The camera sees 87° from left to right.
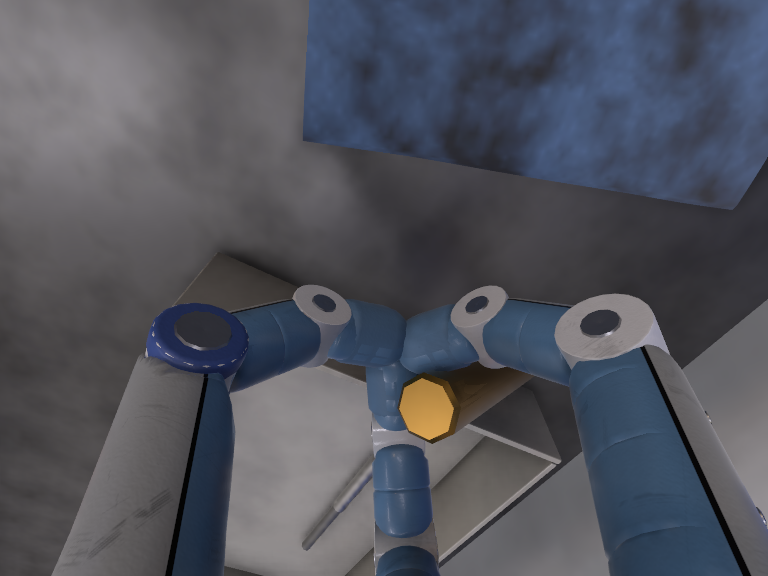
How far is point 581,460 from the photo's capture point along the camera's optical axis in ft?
1.84

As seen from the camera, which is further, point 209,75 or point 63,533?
point 63,533

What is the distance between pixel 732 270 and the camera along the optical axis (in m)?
0.21

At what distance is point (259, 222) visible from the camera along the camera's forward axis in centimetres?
19.4

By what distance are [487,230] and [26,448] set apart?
341mm

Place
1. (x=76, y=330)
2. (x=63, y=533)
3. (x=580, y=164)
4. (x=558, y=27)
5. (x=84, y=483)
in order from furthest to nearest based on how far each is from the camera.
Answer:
1. (x=63, y=533)
2. (x=84, y=483)
3. (x=76, y=330)
4. (x=580, y=164)
5. (x=558, y=27)

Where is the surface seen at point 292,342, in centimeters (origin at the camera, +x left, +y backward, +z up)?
(2.1, -9.2, -1.3)

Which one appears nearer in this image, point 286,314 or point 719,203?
point 286,314

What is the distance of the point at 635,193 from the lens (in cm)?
18.4

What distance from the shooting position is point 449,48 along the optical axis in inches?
6.08

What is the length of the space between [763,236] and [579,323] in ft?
0.62

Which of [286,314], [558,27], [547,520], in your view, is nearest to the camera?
[286,314]

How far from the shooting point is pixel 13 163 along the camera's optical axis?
7.09 inches

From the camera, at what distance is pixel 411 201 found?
0.19 m

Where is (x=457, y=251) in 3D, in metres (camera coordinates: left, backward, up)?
(-0.037, -0.201, 0.018)

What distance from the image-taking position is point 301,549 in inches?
13.36

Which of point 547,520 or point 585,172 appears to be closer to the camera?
point 585,172

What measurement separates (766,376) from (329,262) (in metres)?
0.47

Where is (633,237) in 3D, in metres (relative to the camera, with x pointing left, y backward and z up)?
(-0.122, -0.197, 0.025)

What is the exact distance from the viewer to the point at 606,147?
17.3 cm

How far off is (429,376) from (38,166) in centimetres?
19.9

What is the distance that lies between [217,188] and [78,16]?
3.00 inches

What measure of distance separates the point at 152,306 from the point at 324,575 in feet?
0.97
